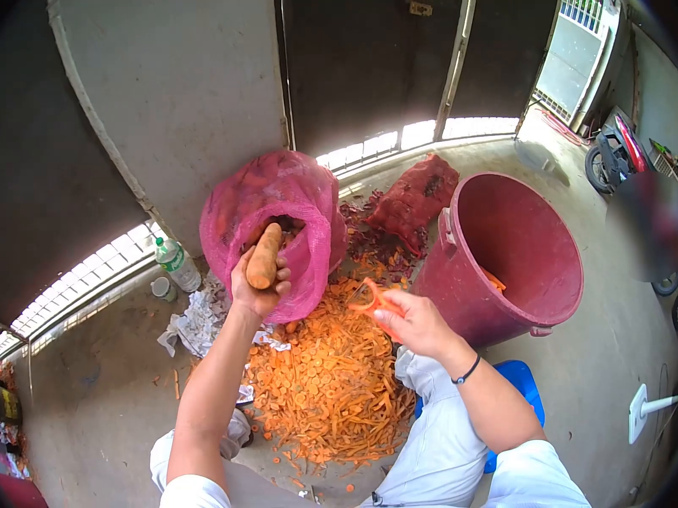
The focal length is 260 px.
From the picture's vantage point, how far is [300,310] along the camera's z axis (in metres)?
0.73

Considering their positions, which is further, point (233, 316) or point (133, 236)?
point (133, 236)

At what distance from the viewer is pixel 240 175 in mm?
716

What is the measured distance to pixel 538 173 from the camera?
150.6 centimetres

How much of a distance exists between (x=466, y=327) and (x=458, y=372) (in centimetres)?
30.6

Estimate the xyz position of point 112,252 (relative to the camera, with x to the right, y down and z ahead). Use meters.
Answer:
(-1.009, -0.010, 0.838)

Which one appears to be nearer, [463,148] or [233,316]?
[233,316]

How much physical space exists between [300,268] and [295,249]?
57 millimetres

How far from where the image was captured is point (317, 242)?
638 millimetres

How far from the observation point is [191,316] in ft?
2.71

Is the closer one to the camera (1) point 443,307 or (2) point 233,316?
(2) point 233,316

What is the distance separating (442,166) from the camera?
1.23 metres

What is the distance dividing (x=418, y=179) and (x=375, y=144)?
280mm

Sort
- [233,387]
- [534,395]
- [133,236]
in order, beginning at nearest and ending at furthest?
[233,387], [534,395], [133,236]

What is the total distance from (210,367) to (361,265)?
78.6 centimetres

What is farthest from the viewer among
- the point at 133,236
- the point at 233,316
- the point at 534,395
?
the point at 133,236

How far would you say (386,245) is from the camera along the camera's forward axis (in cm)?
110.1

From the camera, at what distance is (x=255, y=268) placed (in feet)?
1.35

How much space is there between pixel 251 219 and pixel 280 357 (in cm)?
46.3

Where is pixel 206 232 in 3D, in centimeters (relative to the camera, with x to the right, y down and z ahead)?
(-37.8, -6.4, 67.4)

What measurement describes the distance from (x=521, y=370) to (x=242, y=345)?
66.8 centimetres

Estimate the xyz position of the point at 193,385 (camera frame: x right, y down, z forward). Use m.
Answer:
(-0.217, 0.198, 0.311)

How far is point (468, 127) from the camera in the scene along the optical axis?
1528 millimetres
